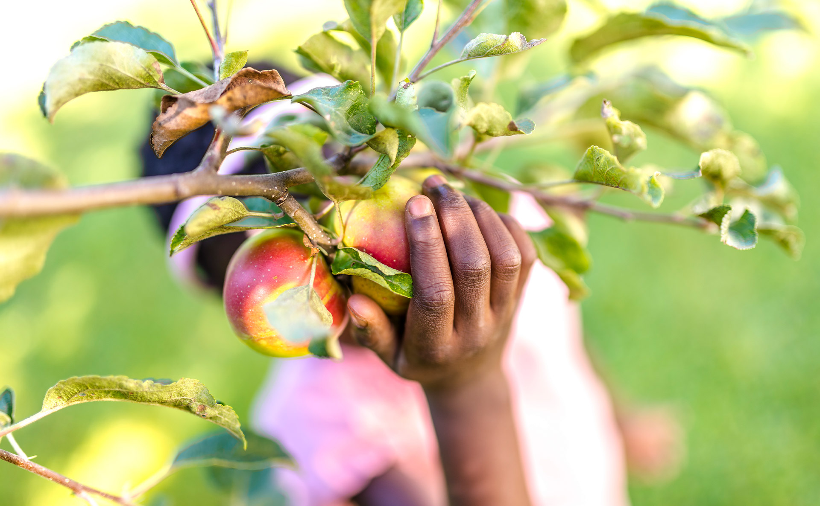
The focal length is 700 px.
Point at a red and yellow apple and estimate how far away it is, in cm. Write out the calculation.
Pixel: (379, 235)
Opposite edges: (380, 187), (385, 312)
Size in pixels = √((385 - 380)² + (312 - 187)²) = 125 px
Real size ≈ 5.7 cm
Distance from the camera = focal length · real size / size in pixels = 700 · 5.7 / 125 = 31.9 cm
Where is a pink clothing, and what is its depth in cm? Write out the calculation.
Pixel: (398, 414)
Opposite edges: (260, 431), (604, 394)
Size in pixels = √((604 - 260)² + (431 - 394)²) = 346 px
Real size ≈ 33.6 cm
Distance from the camera = focal length · real size / size in pixels = 700 · 33.6 / 346 = 68.0 cm
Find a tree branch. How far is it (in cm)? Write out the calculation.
Pixel: (570, 199)
Opposite edges: (408, 157), (713, 228)
Size in pixels = √((713 - 408)² + (228 - 157)²) = 313 px
Real size ≈ 17.9 cm
Distance from the camera = focal length · real size / size in pixels = 700 · 17.9 / 313 = 40.0 cm
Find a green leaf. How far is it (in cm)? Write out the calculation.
Pixel: (145, 395)
Opposite edges: (48, 389), (232, 408)
Size in pixels = √((232 - 48)² + (408 - 389)²) = 185 px
Real size ≈ 7.9 cm
Distance from the camera = focal length · real size / size in pixels = 700 · 7.9 / 185 = 29.9 cm
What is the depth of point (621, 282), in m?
0.941
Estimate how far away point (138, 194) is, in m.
0.242
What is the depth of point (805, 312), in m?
0.848
